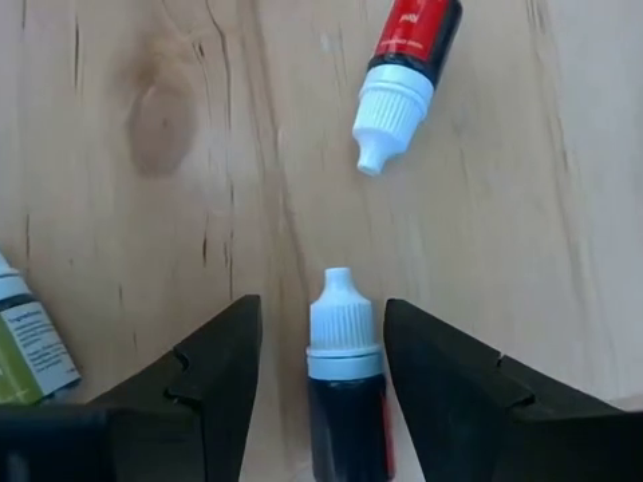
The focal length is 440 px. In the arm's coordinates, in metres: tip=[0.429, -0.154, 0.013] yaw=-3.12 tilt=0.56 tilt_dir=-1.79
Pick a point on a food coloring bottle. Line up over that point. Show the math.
Food coloring bottle: at (344, 382)
Going straight down, the gripper lands at: (330, 321)
Gap right in the picture ≈ 0.000 m
Gap up in the picture ≈ -0.013 m
Picture right, in the arm's axes = (cos(yaw), sin(yaw)) = (cos(-3.12), sin(-3.12)) = (-1.000, -0.022)
Picture up, in the arm's axes = (-sin(yaw), cos(yaw)) = (0.022, -1.000)
Move = gap right × picture right + gap up × picture up = 0.000 × (-1.000, -0.022) + (-0.013) × (0.022, -1.000) = (0.000, 0.013) m
Target = tip + move = (0.429, -0.154) + (0.000, 0.013) = (0.429, -0.141) m
Length of the move = √(0.000² + 0.013²) = 0.013 m
Lined up before moving (within 0.02 m)? 0.013 < 0.02, so yes
